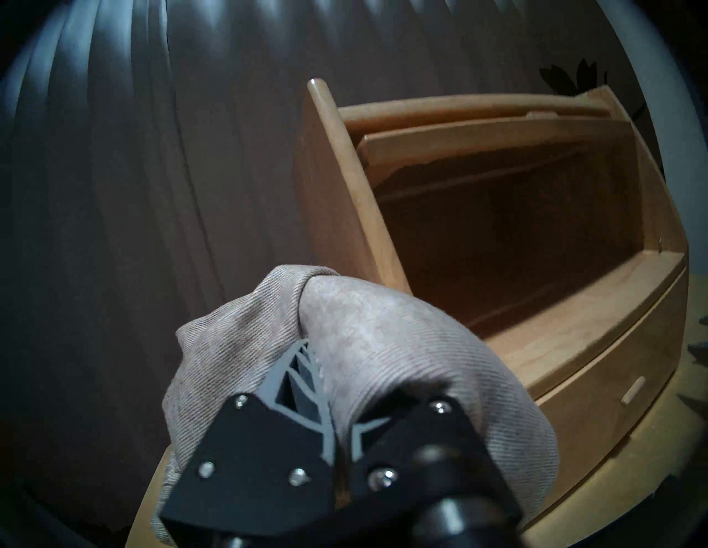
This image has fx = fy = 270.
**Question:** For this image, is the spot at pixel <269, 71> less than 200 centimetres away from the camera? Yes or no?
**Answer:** Yes

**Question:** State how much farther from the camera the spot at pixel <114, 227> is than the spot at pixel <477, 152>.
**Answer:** Just about 59.8 centimetres.

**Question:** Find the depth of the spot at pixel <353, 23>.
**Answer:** Its depth is about 98.3 centimetres.

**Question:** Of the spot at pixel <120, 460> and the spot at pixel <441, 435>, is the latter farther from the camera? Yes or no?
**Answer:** No

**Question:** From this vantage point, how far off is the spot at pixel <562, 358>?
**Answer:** Roughly 16.2 centimetres from the viewpoint.

